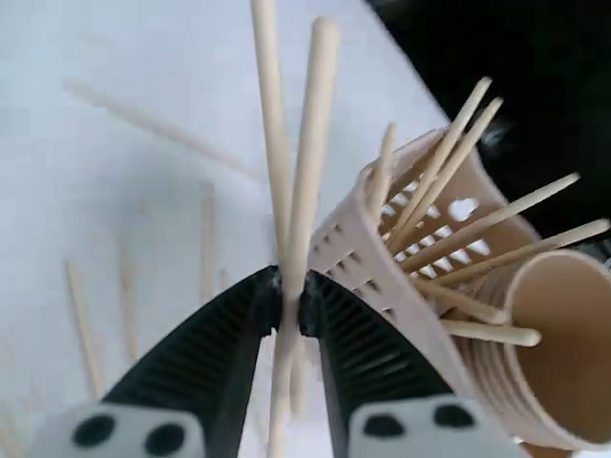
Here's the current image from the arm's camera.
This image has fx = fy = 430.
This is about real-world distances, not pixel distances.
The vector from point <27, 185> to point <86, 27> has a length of 14.0cm.
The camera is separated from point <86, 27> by 33.9cm.
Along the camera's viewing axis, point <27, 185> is 28.9cm out.
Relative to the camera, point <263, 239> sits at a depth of 33.3cm.
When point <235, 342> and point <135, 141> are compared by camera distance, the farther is point <135, 141>.
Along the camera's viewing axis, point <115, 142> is 31.9cm out.
